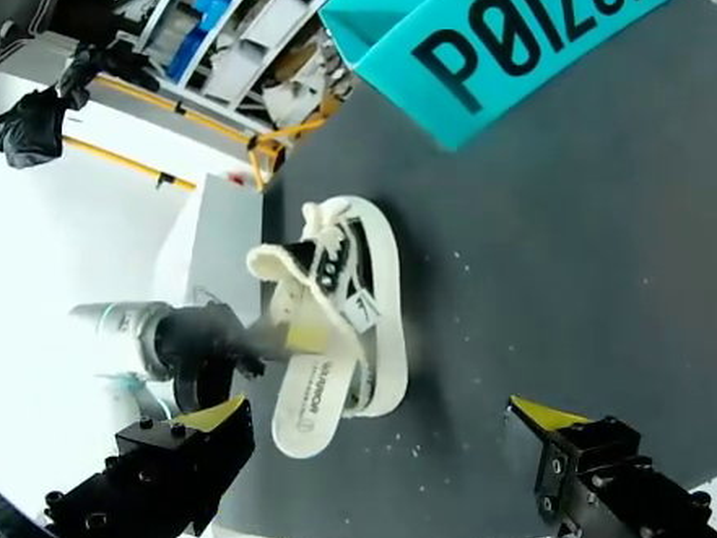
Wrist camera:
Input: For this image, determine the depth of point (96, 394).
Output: 31.7 centimetres.
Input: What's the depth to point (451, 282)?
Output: 31.8 centimetres.
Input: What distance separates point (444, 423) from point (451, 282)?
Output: 13.2 centimetres.
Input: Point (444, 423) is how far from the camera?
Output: 27.8 centimetres.
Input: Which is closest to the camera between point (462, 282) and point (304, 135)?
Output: Point (462, 282).
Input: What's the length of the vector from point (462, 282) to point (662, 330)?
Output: 18.5 centimetres.
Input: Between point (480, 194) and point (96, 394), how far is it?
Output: 50.5 centimetres.
